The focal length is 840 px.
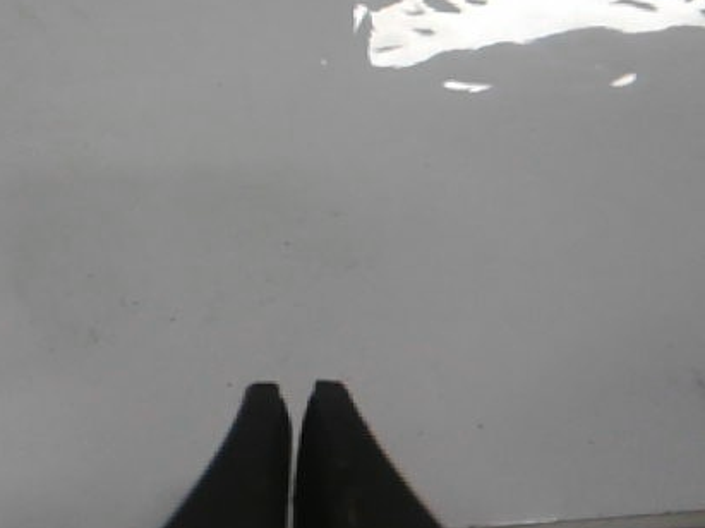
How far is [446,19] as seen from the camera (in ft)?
0.534

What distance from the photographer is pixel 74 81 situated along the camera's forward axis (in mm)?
164

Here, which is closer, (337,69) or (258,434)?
(258,434)

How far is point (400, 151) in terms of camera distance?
0.160m

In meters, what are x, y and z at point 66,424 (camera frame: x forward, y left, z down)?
(0.157, 0.053, 0.030)

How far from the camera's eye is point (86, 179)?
16.2cm

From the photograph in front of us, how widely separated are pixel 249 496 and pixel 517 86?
103 mm

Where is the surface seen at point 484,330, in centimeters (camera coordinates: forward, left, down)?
(15.5, -2.4, 1.2)

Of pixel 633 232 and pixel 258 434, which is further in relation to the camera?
pixel 633 232

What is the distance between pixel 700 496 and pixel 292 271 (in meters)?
0.079

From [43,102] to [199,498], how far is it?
10.8cm

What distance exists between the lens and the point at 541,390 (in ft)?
0.503

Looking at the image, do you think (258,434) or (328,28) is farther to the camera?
(328,28)

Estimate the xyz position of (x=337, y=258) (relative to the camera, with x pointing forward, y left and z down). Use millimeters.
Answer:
(158, 3, -1)

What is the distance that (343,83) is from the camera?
0.162m

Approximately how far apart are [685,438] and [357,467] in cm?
8.2

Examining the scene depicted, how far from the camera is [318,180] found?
0.524ft

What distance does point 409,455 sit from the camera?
6.03 inches

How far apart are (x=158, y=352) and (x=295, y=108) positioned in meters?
0.053

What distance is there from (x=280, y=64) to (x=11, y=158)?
0.186ft

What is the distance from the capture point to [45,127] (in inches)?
6.44
